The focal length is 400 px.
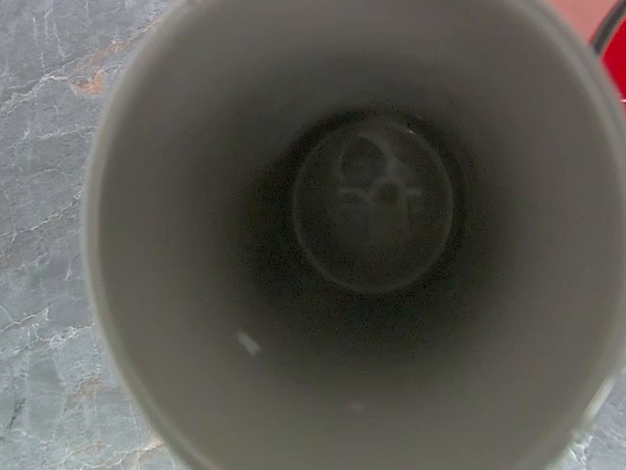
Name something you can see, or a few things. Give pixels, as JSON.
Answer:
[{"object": "grey mug", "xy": [226, 154]}]

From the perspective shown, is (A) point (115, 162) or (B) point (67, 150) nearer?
(A) point (115, 162)

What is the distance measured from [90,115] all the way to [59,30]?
5.6cm

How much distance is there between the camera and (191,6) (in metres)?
0.060

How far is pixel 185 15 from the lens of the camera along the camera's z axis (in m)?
0.060

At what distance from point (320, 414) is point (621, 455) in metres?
0.150

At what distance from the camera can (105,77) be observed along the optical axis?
211 millimetres

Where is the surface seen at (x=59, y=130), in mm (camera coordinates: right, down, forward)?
(-140, -55, 215)

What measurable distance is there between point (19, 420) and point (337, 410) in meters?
0.211

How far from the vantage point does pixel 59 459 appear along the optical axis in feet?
0.669

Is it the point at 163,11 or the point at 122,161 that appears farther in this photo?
the point at 163,11

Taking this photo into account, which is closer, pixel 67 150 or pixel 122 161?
pixel 122 161

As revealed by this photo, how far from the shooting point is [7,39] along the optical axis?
22.6 cm

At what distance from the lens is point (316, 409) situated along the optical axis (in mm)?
77

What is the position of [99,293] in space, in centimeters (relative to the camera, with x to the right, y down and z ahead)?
(-3.3, 0.8, 6.2)

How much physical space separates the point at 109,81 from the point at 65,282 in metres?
0.103

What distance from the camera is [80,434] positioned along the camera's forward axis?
7.97 inches

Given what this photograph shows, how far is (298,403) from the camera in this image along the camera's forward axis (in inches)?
3.02
